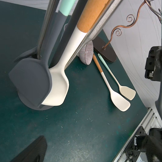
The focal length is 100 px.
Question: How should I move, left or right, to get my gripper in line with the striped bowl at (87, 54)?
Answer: left

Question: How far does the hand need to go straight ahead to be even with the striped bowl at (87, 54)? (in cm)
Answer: 42.4

